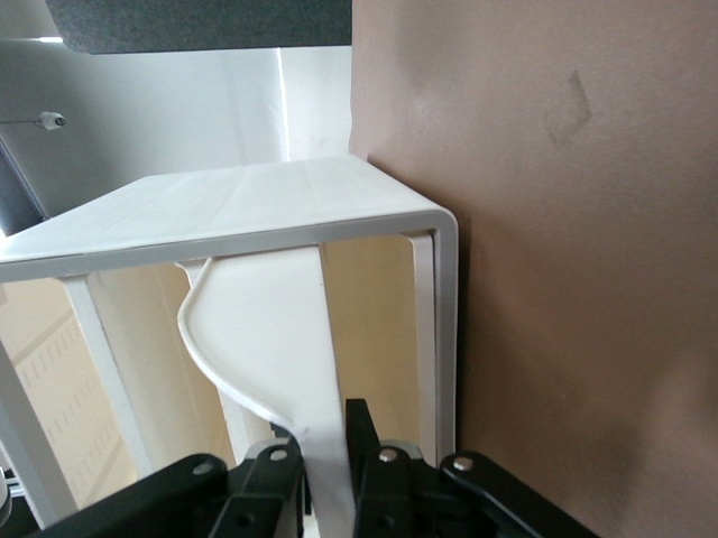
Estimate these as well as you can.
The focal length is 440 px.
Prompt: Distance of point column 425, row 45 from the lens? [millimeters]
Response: 305 millimeters

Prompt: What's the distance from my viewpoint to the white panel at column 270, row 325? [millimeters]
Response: 177 millimeters

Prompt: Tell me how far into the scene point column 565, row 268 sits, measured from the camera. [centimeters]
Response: 17.0 centimeters

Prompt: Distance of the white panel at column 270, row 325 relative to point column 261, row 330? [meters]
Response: 0.004 meters

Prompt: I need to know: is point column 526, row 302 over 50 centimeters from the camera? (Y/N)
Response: N

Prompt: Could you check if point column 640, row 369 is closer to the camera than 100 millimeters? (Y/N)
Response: N

